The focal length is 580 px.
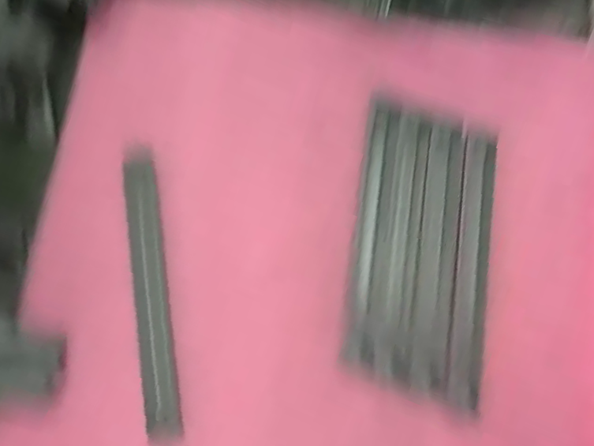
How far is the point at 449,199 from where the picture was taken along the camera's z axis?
309 millimetres

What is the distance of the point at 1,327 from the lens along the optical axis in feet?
0.92

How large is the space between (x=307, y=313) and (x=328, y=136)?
0.10m

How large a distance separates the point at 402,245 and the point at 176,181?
0.13 m

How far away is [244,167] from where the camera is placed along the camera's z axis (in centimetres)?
32.5

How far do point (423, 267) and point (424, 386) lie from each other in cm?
6.0

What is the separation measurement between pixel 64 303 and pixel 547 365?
0.24 m

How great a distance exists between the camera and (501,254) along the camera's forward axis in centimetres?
30.1

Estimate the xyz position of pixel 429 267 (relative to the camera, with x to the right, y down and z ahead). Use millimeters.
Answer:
(69, 23, 301)

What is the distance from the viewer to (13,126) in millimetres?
311

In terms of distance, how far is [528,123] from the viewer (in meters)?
0.31

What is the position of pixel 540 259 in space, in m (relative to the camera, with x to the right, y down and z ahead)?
(0.125, 0.019, 0.297)

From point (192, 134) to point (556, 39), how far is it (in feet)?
0.69

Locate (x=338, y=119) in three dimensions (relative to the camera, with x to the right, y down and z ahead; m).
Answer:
(0.023, -0.058, 0.326)

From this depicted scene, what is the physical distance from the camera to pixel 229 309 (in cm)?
30.7

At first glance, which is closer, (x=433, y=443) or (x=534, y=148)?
(x=433, y=443)

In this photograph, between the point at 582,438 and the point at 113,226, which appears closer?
the point at 582,438

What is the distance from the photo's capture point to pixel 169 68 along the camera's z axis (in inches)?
12.67

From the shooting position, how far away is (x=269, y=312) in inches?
12.19

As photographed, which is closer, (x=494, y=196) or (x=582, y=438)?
(x=582, y=438)

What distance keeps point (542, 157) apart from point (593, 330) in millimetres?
91
